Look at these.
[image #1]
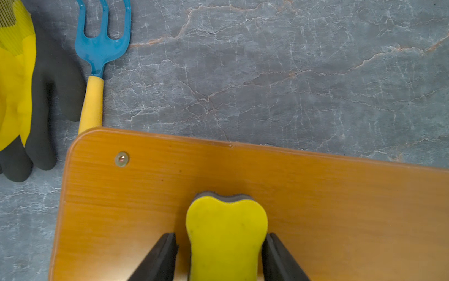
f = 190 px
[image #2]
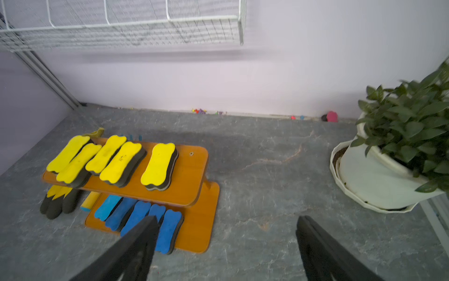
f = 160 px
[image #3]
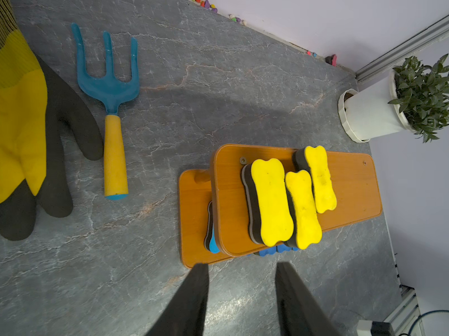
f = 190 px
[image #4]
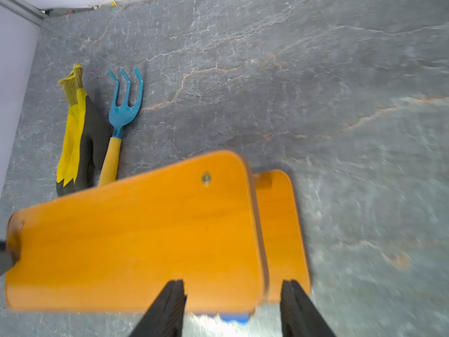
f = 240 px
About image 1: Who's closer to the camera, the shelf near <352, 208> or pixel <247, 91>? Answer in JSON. {"value": "shelf near <352, 208>"}
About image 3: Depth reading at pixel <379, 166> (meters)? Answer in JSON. {"value_m": 0.622}
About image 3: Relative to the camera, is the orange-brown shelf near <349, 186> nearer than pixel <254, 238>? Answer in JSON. {"value": false}
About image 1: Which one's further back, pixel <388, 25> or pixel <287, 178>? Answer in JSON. {"value": "pixel <388, 25>"}
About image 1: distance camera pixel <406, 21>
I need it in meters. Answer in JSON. {"value_m": 0.289}
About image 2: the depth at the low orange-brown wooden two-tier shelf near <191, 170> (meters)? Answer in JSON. {"value_m": 0.260}
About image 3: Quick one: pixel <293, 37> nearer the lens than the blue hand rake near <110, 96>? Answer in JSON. {"value": false}
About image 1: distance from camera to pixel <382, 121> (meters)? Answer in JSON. {"value_m": 0.274}
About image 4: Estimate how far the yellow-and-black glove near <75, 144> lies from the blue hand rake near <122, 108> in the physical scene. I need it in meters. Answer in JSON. {"value_m": 0.121}
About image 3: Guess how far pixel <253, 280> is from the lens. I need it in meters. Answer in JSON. {"value_m": 0.323}
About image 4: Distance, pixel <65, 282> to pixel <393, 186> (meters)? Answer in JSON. {"value_m": 0.327}
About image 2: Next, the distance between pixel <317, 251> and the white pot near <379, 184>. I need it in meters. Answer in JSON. {"value_m": 0.302}
